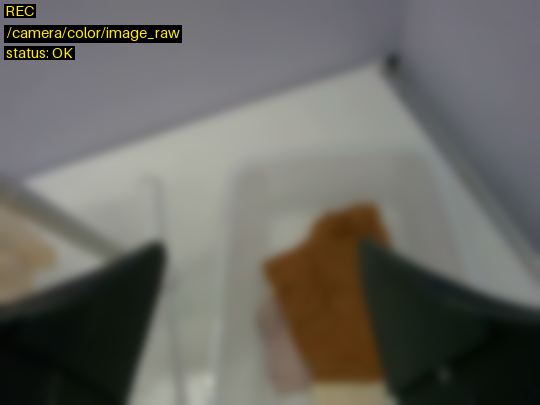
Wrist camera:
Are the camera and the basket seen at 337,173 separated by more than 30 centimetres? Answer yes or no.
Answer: Yes
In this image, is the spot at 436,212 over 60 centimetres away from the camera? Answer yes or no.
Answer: No
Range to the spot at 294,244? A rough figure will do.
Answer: 47 centimetres
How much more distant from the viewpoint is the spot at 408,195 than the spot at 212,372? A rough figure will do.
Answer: 12 centimetres
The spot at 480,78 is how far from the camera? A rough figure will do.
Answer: 46 centimetres
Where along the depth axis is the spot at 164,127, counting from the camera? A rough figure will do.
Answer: 64 centimetres
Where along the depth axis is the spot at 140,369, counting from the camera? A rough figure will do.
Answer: 42 centimetres
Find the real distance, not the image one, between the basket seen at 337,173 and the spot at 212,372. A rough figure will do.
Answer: 28 centimetres
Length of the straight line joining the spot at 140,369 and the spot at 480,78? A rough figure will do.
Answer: 61 centimetres
